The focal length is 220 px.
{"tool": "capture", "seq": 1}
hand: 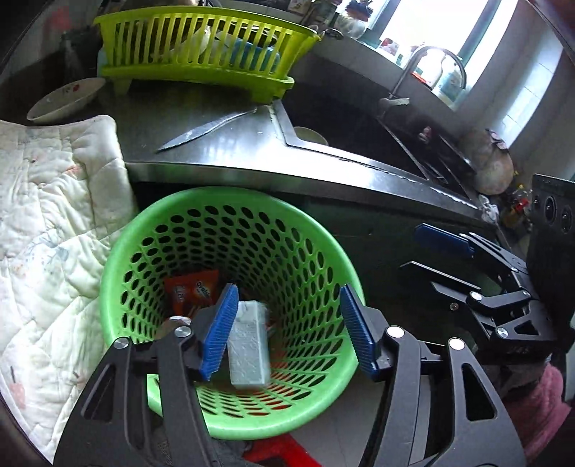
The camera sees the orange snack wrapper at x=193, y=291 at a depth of 294 millimetres.
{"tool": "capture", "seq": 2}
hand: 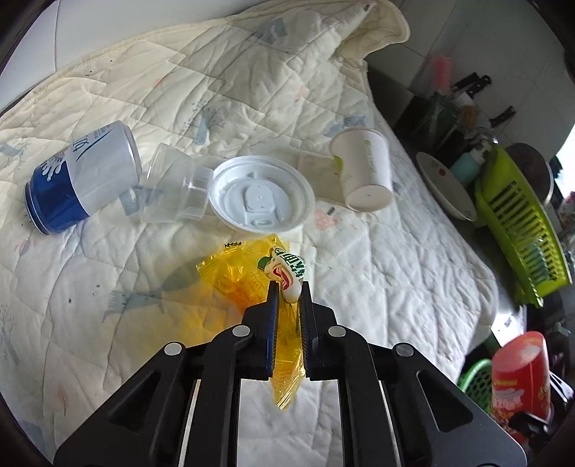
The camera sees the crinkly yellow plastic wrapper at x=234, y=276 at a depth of 131 millimetres.
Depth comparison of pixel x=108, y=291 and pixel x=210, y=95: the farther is pixel x=210, y=95.
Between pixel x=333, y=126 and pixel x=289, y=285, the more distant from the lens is pixel x=333, y=126.
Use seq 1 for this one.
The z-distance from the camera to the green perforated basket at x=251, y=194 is 268 millimetres.
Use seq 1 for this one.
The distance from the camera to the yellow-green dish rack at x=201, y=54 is 271 millimetres.
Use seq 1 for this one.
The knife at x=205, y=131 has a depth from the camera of 267 millimetres.
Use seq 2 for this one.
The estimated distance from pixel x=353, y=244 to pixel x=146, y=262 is 184 millimetres.
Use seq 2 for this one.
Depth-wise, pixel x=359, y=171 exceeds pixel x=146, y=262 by 69 millimetres.
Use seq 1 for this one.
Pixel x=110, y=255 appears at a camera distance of 157 millimetres.
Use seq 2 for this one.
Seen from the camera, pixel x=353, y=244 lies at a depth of 211 millimetres.
